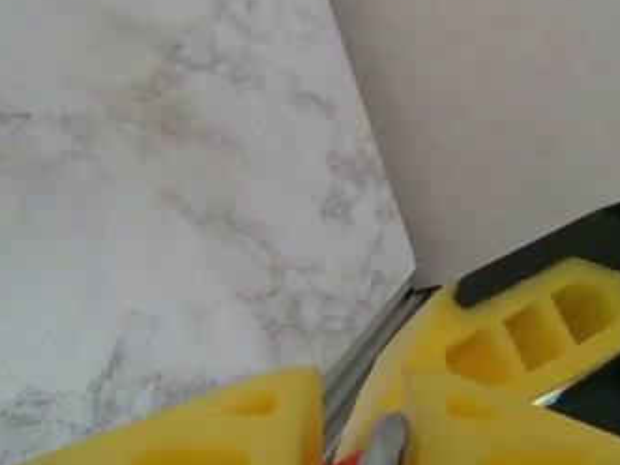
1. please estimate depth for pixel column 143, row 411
Approximately 351 millimeters.
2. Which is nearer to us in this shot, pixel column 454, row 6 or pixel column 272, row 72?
Pixel column 272, row 72.
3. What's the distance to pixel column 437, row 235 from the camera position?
Approximately 792 millimeters.
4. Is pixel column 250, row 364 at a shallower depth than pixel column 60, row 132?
No.
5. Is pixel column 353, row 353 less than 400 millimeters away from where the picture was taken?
No.
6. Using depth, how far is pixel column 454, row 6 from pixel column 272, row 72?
Approximately 260 millimeters.
